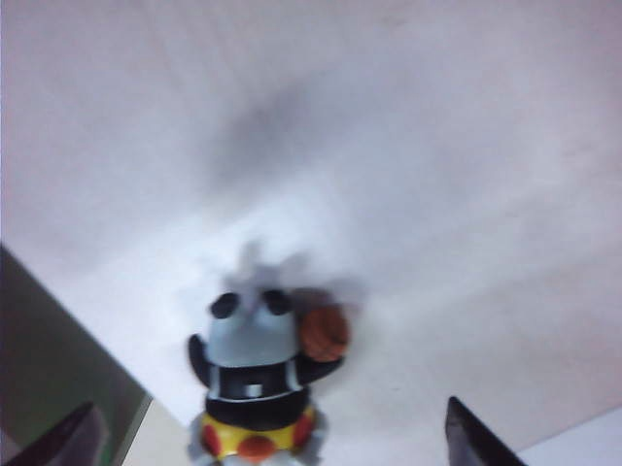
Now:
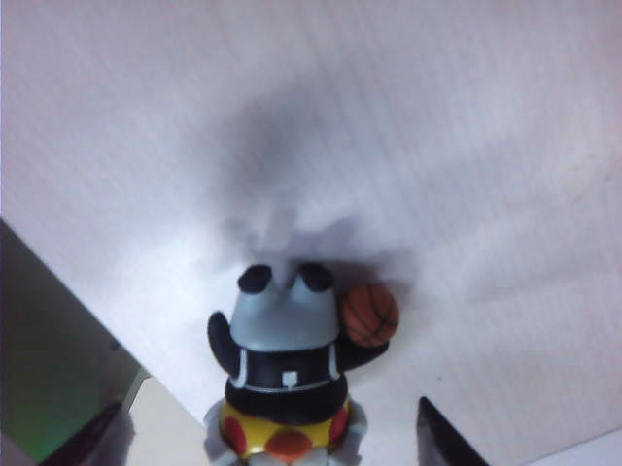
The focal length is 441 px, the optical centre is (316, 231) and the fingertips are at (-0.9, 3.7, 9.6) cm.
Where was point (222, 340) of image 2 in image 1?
[199, 358]
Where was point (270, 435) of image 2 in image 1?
[241, 439]
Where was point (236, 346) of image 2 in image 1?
[210, 363]
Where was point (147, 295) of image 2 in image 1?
[136, 321]
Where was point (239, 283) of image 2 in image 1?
[212, 310]
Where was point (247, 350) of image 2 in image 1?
[219, 366]
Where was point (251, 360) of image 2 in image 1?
[222, 375]
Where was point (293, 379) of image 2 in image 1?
[258, 390]
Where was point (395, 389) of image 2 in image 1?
[358, 399]
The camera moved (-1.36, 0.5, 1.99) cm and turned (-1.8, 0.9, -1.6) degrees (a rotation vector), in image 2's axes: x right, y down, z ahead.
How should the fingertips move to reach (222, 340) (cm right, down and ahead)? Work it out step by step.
Match in image 1: (199, 358)
Lens distortion: small
Without the rotation = (199, 358) rotated by (1.8, -0.9, 1.6) degrees = (189, 340)
Disparity in x = 189 - 222 = -33 px
Pixels from centre = 189 - 316 = -127 px
Depth = (focal length * move right - pixels from centre * move ahead) / disparity = (441 * (-1.36) - (-127) * 1.99) / (-33) = (-599.76 - (-252.73)) / (-33) = -347.03 / (-33) = 10.5 cm
Right of the camera = (x - centre x) * depth / focal length = (222 - 316) * 10.5 / 441 = -2.2 cm
Down from the camera = (y - centre y) * depth / focal length = (340 - 231) * 10.5 / 441 = 2.6 cm
From the fingertips = (right, down, depth) - fingertips = (-2.2, 2.6, 10.5) - (-0.9, 3.7, 9.6) = (-1.3, -1.1, 0.9) cm
Is that point where the fingertips would close? maybe
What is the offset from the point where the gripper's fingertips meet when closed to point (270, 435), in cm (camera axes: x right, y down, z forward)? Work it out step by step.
Match in image 1: (241, 439)
Lens distortion: small
Without the rotation = (241, 439) rotated by (1.8, -0.9, 1.6) degrees = (229, 421)
Disparity in x = 229 - 270 = -41 px
Pixels from centre = 229 - 316 = -87 px
Depth = (focal length * move right - pixels from centre * move ahead) / disparity = (441 * (-1.36) - (-87) * 1.99) / (-41) = (-599.76 - (-173.13)) / (-41) = -426.63 / (-41) = 10.4 cm
Right of the camera = (x - centre x) * depth / focal length = (270 - 316) * 10.4 / 441 = -1.1 cm
Down from the camera = (y - centre y) * depth / focal length = (435 - 231) * 10.4 / 441 = 4.8 cm
From the fingertips = (right, down, depth) - fingertips = (-1.1, 4.8, 10.4) - (-0.9, 3.7, 9.6) = (-0.2, 1.1, 0.8) cm
Is that point where the fingertips would close? maybe
